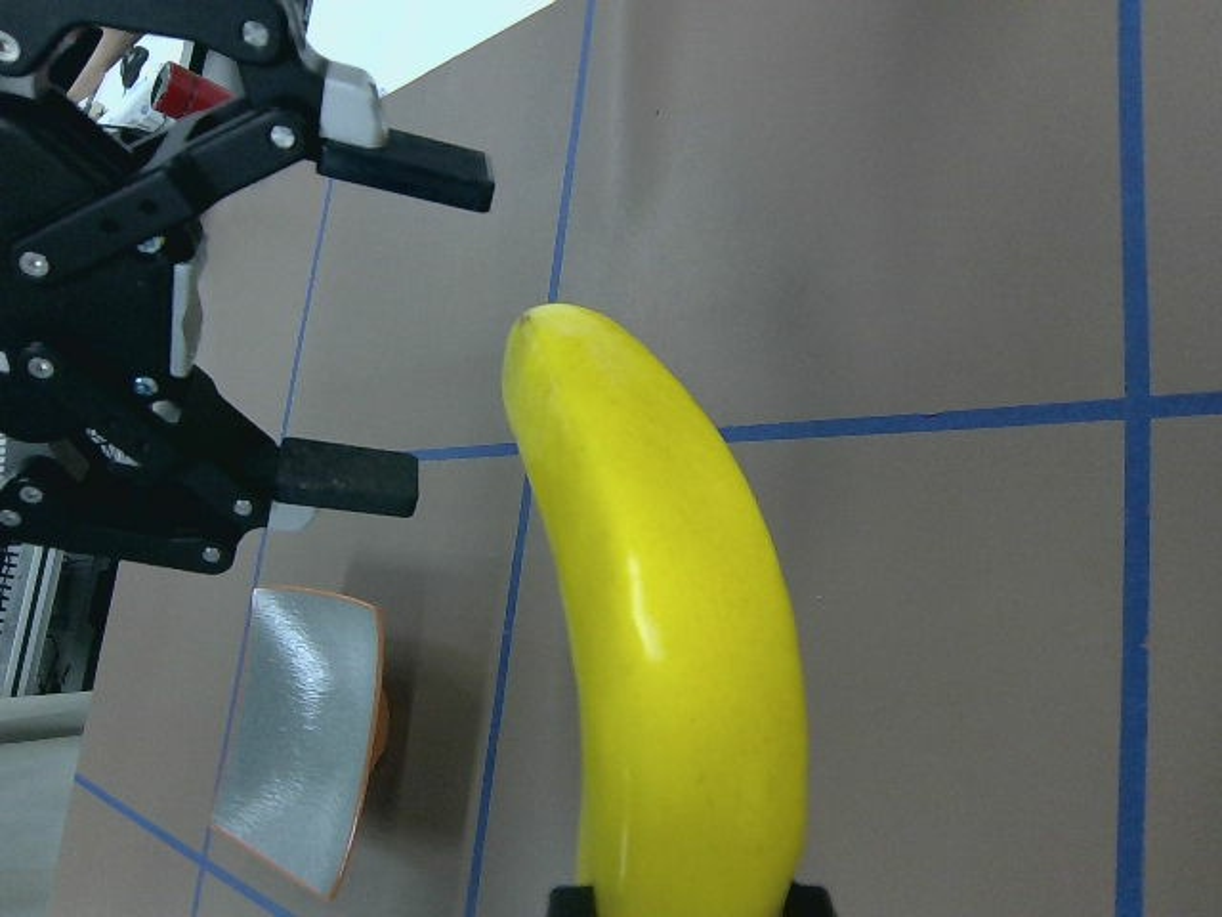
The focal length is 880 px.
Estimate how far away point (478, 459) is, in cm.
70.9
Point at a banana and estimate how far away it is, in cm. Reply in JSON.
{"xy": [673, 583], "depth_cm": 14.6}
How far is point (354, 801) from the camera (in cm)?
62.9
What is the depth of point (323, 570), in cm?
83.4
